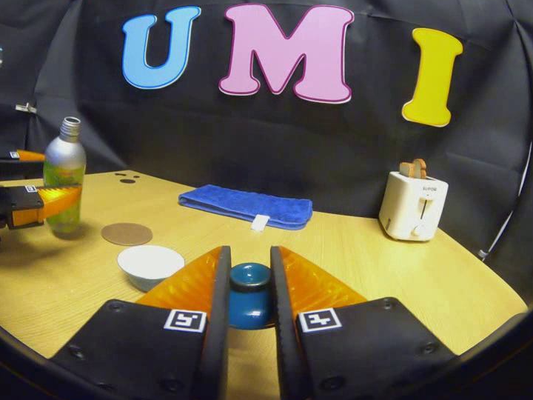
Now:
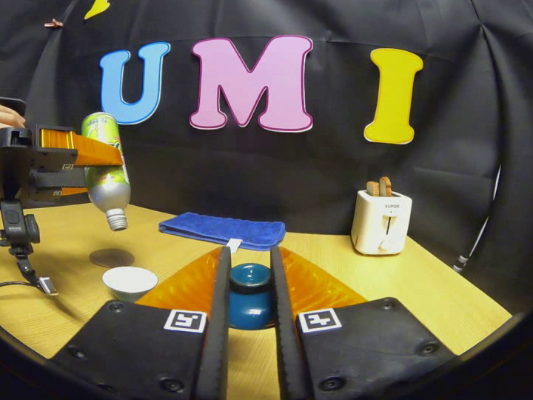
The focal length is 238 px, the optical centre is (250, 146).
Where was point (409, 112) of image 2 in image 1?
[447, 94]
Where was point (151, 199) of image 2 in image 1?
[171, 169]
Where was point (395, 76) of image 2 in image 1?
[436, 57]
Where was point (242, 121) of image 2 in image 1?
[276, 89]
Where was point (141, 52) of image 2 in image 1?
[169, 16]
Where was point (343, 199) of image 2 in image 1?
[374, 180]
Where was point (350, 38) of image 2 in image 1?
[392, 14]
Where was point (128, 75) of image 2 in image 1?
[153, 39]
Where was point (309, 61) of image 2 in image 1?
[349, 33]
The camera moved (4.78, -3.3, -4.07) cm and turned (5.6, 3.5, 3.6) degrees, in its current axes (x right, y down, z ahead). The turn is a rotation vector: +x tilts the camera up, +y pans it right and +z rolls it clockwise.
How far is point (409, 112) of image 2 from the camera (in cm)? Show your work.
Match in image 1: (447, 94)
Lens distortion: too large to triangulate
Depth ≈ 52.8 cm
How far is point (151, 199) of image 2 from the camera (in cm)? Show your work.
Match in image 1: (171, 169)
Lens distortion: too large to triangulate
Depth ≈ 83.6 cm
